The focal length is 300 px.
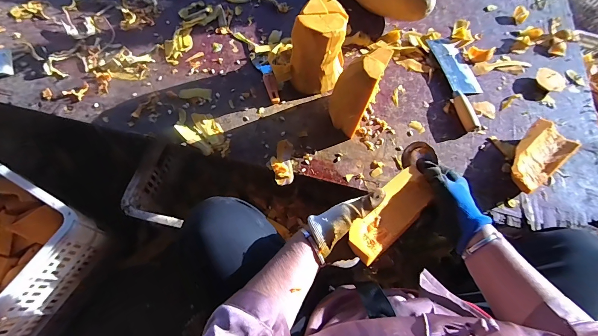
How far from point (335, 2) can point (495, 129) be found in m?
0.45

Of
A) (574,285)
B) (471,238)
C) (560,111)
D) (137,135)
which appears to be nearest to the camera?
(471,238)

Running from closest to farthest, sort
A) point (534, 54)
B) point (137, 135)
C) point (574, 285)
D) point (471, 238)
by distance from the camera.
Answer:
point (471, 238), point (574, 285), point (137, 135), point (534, 54)

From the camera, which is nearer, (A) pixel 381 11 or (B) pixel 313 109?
(B) pixel 313 109

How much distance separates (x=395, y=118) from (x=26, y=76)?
33.06 inches

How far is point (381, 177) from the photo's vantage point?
0.62 meters

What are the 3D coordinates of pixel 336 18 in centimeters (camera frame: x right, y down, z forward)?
(7.3, -28.8, 57.3)

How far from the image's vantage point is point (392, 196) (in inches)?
18.79

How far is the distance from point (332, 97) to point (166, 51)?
1.377 feet

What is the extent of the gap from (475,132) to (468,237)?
33.8 centimetres

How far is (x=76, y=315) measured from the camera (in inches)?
29.87

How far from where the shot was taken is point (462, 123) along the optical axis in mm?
677

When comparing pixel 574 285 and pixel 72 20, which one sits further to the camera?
pixel 72 20

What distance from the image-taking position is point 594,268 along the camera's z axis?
49.1 cm

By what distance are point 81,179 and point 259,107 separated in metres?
0.72

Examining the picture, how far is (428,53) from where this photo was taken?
756 millimetres

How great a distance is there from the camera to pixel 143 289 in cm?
83.9

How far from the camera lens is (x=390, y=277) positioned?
789mm

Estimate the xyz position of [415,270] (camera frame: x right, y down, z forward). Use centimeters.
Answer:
(31.5, 27.6, 80.3)

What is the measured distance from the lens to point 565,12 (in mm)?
835

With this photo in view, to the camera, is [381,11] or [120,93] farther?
[381,11]

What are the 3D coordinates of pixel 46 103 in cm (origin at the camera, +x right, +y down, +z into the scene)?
(-54.9, -13.9, 64.5)

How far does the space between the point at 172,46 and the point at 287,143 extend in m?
0.38
